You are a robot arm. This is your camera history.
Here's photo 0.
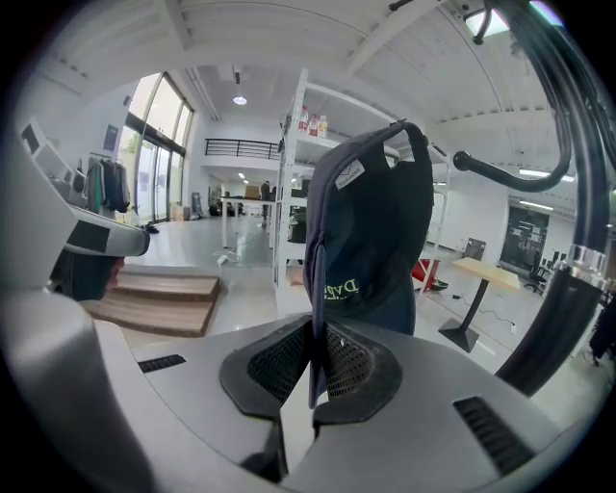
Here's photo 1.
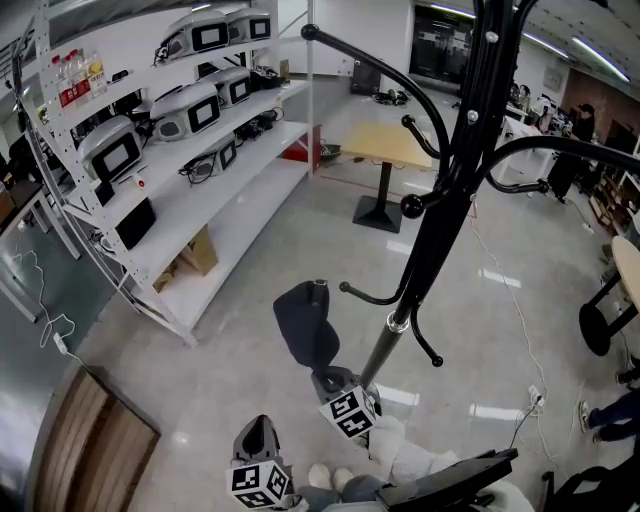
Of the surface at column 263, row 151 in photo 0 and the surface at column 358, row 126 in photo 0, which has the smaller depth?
surface at column 358, row 126 in photo 0

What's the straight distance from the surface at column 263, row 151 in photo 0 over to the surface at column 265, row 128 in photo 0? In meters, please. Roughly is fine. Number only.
1.0

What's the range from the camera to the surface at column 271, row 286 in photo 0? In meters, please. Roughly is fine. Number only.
1.7

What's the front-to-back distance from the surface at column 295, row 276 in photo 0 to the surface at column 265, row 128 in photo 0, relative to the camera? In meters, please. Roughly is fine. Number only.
3.4

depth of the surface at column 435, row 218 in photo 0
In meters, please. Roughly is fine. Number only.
3.6

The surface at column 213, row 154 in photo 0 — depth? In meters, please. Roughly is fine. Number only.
4.8

